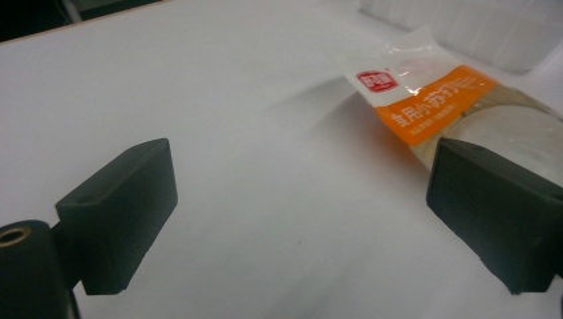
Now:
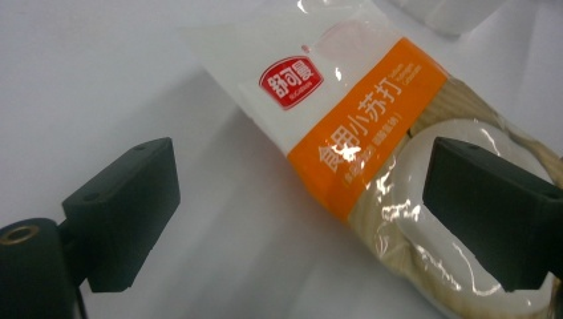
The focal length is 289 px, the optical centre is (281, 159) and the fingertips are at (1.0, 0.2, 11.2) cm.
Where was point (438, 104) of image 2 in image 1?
[489, 97]
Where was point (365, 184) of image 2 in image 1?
[426, 138]
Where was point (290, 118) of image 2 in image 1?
[375, 96]
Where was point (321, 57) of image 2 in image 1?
[398, 73]
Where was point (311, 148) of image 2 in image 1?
[388, 112]
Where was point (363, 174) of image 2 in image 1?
[424, 132]
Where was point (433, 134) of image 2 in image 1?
[483, 115]
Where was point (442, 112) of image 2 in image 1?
[492, 102]
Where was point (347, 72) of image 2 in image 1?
[416, 81]
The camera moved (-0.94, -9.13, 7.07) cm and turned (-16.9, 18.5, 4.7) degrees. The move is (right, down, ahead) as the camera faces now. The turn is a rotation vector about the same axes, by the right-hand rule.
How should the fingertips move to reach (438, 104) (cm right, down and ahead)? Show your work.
Match in image 1: (489, 97)
Lens distortion: small
Without the rotation = (489, 97) rotated by (16.9, -18.5, -4.7) degrees = (376, 4)
Shift in y = 4 − 104 = -100 px
Pixels from centre = 4 − 159 = -155 px
Depth = (focal length × move down − pixels from centre × move ahead) ÷ shift = (289 × (-9.13) − (-155) × 7.07) ÷ (-100) = (-2638.57 − (-1095.85)) ÷ (-100) = -1542.72 ÷ (-100) = 15.4 cm
Right of the camera = (x − centre x) × depth ÷ focal length = (438 − 281) × 15.4 ÷ 289 = 8.4 cm
Down from the camera = (y − centre y) × depth ÷ focal length = (104 − 159) × 15.4 ÷ 289 = -2.9 cm
From the fingertips = (right, down, depth) − fingertips = (8.4, -2.9, 15.4) − (1.0, 0.2, 11.2) = (7.4, -3.1, 4.2) cm
Would closing now pinch that exact spot? no
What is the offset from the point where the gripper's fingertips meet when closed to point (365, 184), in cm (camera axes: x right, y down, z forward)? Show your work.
Match in image 1: (426, 138)
Lens distortion: small
Without the rotation = (426, 138) rotated by (16.9, -18.5, -4.7) degrees = (322, 46)
Shift in y = 46 − 184 = -138 px
Pixels from centre = 46 − 159 = -113 px
Depth = (focal length × move down − pixels from centre × move ahead) ÷ shift = (289 × (-9.13) − (-113) × 7.07) ÷ (-138) = (-2638.57 − (-798.91)) ÷ (-138) = -1839.66 ÷ (-138) = 13.3 cm
Right of the camera = (x − centre x) × depth ÷ focal length = (365 − 281) × 13.3 ÷ 289 = 3.9 cm
Down from the camera = (y − centre y) × depth ÷ focal length = (184 − 159) × 13.3 ÷ 289 = 1.2 cm
From the fingertips = (right, down, depth) − fingertips = (3.9, 1.2, 13.3) − (1.0, 0.2, 11.2) = (2.9, 1.0, 2.1) cm
Would closing now pinch that exact spot? no
